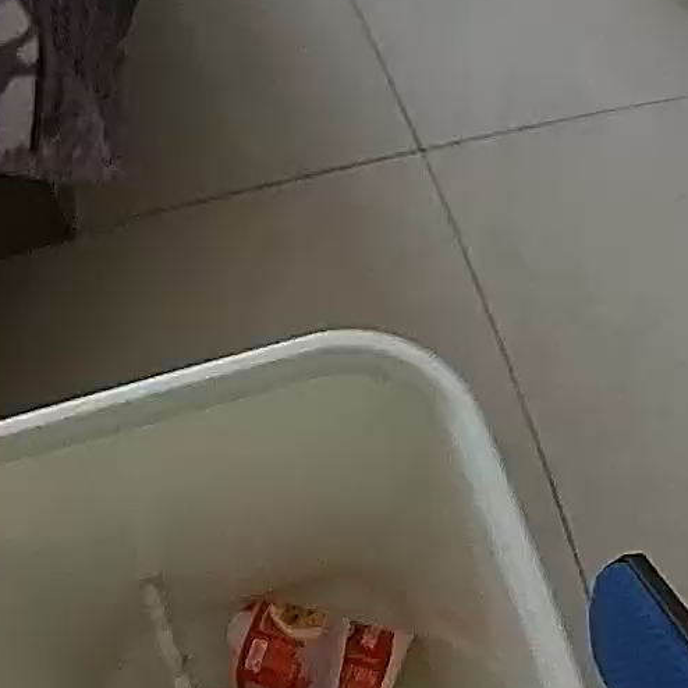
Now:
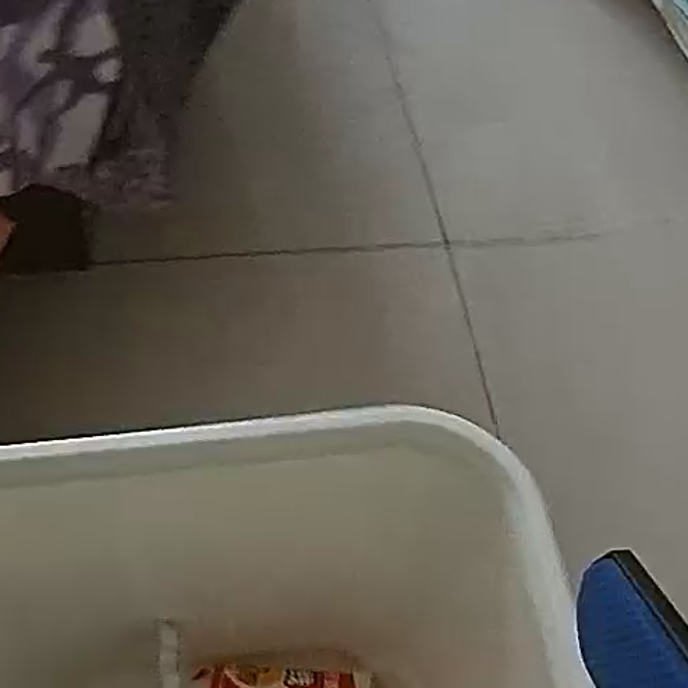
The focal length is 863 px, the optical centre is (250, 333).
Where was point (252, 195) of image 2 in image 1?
[222, 137]
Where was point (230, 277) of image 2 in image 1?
[210, 222]
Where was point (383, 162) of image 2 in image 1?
[347, 79]
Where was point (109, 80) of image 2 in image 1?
[31, 61]
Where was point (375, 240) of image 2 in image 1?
[348, 159]
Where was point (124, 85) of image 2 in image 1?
[46, 63]
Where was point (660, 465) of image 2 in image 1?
[669, 339]
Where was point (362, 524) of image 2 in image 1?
[314, 453]
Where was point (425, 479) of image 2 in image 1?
[363, 401]
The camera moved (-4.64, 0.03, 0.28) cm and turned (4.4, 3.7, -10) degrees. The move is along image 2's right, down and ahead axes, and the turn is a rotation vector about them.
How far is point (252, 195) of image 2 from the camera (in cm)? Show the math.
Match in image 1: (222, 137)
Lens distortion: small
Corrected for the turn = (222, 137) rotated by (-4.4, -3.7, 10) degrees = (195, 198)
Parallax in x = 195 - 252 = -57 px
Pixels from centre = 195 - 250 = -55 px
Depth = (focal length × move right - pixels from centre × move ahead) / parallax = (863 × (-4.64) - (-55) × 0.28) / (-57) = (-4004.32 - (-15.4)) / (-57) = -3988.92 / (-57) = 70.0 cm
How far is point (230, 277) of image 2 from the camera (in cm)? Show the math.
Match in image 1: (210, 222)
Lens distortion: small
Corrected for the turn = (210, 222) rotated by (-4.4, -3.7, 10) degrees = (169, 278)
Parallax in x = 169 - 230 = -61 px
Pixels from centre = 169 - 250 = -81 px
Depth = (focal length × move right - pixels from centre × move ahead) / parallax = (863 × (-4.64) - (-81) × 0.28) / (-61) = (-4004.32 - (-22.68)) / (-61) = -3981.64 / (-61) = 65.3 cm
